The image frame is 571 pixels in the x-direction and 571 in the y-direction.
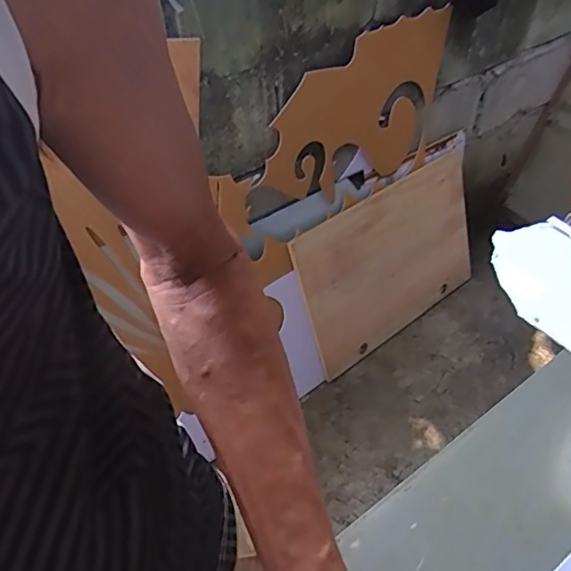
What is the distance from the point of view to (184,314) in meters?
0.36

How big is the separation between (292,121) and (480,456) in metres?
0.78

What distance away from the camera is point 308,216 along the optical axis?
4.165ft

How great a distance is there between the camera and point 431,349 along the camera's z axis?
1.52m

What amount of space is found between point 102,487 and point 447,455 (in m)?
0.34

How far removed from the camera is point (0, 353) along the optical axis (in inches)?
8.82

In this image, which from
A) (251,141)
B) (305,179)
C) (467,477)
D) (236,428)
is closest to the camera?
(236,428)

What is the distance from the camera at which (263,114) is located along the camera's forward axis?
104.5 cm

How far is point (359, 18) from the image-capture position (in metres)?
1.03

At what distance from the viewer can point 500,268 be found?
0.67 metres

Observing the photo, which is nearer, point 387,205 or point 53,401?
point 53,401

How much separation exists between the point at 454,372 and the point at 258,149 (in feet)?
2.70

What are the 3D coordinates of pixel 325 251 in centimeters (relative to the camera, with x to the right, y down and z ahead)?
(10.1, -8.3, 132.1)

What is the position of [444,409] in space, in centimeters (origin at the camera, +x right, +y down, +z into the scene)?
(41.8, 32.3, 137.4)

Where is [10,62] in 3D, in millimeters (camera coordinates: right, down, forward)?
(-92, -75, 195)

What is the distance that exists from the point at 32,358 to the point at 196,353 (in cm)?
12.2

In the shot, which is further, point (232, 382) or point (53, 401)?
point (232, 382)

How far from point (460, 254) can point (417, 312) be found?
0.795ft

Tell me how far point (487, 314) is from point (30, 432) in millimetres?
1537

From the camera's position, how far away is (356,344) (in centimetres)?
144.9

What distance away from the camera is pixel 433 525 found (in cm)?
46.4

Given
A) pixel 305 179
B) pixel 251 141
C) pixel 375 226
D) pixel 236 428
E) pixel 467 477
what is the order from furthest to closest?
1. pixel 375 226
2. pixel 305 179
3. pixel 251 141
4. pixel 467 477
5. pixel 236 428

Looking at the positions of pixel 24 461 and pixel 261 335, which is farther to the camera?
pixel 261 335
